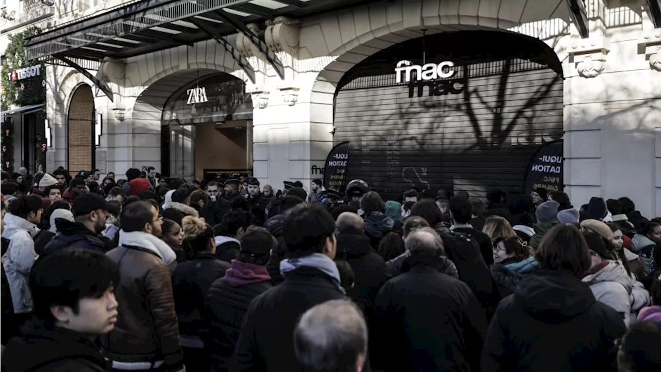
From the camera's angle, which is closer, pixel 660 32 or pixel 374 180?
pixel 660 32

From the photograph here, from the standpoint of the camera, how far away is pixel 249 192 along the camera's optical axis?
11148 millimetres

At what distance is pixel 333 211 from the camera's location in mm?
6035

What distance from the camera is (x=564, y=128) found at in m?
10.0

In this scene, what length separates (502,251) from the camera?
4.47m

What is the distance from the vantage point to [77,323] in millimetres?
2100

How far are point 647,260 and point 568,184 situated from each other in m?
4.24

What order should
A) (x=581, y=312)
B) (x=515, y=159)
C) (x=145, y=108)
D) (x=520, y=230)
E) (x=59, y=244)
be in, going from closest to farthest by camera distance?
(x=581, y=312) → (x=59, y=244) → (x=520, y=230) → (x=515, y=159) → (x=145, y=108)

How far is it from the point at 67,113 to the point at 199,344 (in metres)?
20.0

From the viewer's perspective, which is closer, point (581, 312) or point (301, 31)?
point (581, 312)

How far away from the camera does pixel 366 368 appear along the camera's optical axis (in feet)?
6.66

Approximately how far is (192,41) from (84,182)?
7.11 metres

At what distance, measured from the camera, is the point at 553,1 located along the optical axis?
33.2ft

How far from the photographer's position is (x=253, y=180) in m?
11.4

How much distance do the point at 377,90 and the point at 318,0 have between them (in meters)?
2.60

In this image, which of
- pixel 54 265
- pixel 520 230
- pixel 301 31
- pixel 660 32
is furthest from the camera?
pixel 301 31

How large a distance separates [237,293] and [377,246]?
7.57 ft

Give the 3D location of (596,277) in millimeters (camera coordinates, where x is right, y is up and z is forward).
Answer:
(1564, -538, 3457)

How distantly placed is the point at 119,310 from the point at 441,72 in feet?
33.2

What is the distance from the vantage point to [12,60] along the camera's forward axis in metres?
23.5

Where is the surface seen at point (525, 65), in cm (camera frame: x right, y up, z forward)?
(383, 237, 1156)

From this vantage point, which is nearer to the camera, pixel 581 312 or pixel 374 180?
pixel 581 312

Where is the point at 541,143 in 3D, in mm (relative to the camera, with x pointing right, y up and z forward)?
(4034, 803, 11227)
